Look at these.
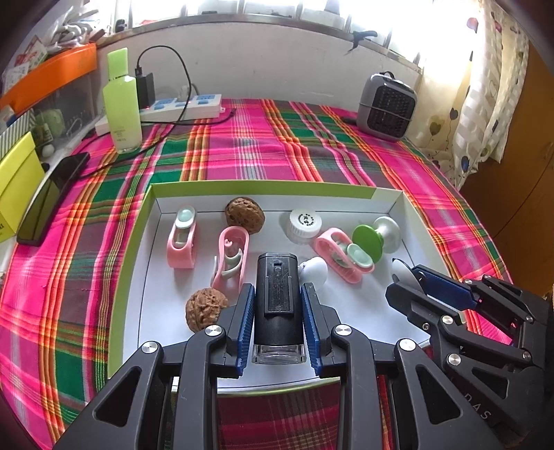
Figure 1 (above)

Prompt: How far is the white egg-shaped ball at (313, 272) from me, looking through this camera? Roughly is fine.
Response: Roughly 14 cm from the viewpoint.

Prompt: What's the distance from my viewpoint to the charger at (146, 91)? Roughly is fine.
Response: The charger at (146, 91) sits about 26 cm away.

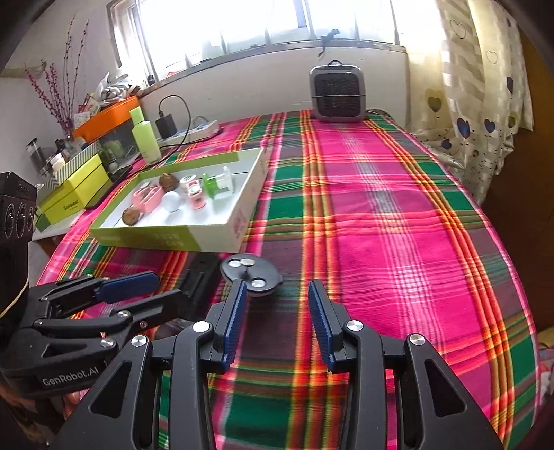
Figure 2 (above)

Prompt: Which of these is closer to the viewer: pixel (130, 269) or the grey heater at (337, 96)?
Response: pixel (130, 269)

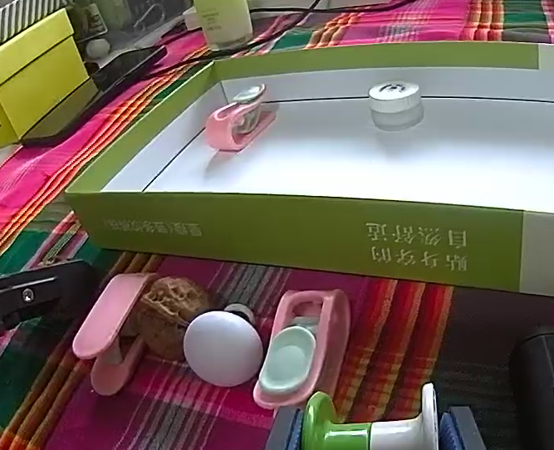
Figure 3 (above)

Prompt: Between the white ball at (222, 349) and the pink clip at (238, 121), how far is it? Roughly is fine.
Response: Somewhere around 16 cm.

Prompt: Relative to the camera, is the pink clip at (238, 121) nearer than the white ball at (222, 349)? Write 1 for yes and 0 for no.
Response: 0

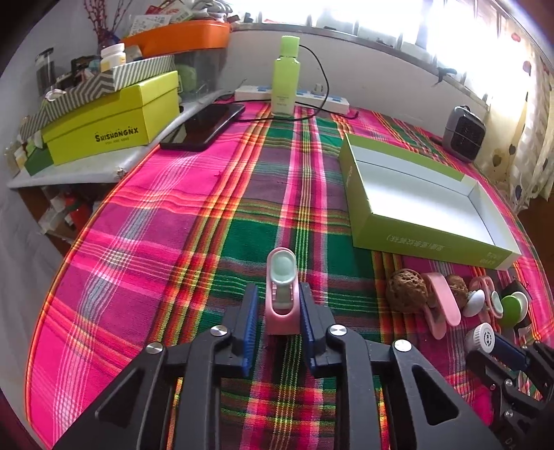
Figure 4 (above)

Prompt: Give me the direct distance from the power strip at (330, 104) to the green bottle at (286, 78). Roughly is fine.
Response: 14 cm

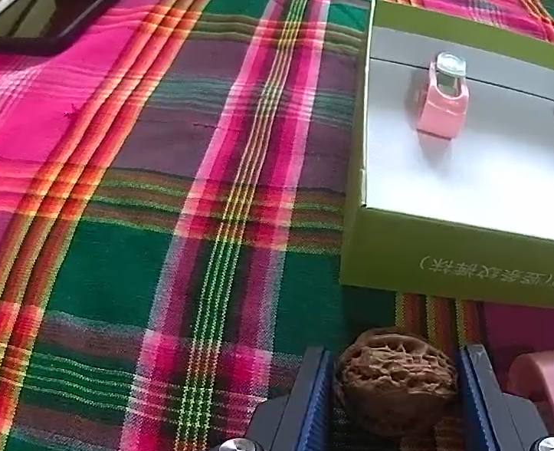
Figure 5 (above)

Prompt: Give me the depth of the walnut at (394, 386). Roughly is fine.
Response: About 10 cm.

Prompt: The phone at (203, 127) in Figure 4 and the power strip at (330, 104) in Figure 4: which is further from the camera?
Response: the power strip

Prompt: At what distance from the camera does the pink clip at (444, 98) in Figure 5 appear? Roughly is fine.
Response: Maybe 18 cm.

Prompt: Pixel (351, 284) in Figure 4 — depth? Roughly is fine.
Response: That's 14 cm.

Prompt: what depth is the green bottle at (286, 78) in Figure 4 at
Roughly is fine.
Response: Around 28 cm.

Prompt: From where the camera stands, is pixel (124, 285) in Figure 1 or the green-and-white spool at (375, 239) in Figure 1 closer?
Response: It looks like pixel (124, 285) in Figure 1 is nearer.

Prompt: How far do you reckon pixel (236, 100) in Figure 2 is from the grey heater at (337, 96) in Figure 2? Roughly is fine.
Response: Around 38 cm, point to point.

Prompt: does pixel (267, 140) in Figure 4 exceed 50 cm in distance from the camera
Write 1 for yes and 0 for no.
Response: 0

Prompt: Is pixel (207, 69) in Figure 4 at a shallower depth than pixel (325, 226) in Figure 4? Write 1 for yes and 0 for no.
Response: 0

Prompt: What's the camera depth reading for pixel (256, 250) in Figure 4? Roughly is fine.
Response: I'd estimate 15 cm.

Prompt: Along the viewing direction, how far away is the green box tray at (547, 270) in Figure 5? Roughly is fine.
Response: About 13 cm.

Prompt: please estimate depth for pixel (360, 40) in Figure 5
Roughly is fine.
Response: It's about 25 cm away.

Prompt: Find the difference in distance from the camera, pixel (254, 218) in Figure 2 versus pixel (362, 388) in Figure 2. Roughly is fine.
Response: The gap is 17 cm.

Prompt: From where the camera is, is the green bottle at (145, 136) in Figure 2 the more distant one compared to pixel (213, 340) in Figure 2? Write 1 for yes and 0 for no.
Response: 1

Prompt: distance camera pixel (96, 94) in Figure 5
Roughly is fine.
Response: Around 21 cm.

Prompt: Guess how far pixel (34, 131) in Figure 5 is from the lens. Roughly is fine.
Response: It's 19 cm away.

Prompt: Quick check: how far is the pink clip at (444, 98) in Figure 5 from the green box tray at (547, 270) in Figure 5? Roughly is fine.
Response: Roughly 9 cm.

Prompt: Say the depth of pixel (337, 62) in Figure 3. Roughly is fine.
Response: Pixel (337, 62) in Figure 3 sits about 29 cm away.

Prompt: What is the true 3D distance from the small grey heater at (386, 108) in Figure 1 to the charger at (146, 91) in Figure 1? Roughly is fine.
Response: That's roughly 44 cm.

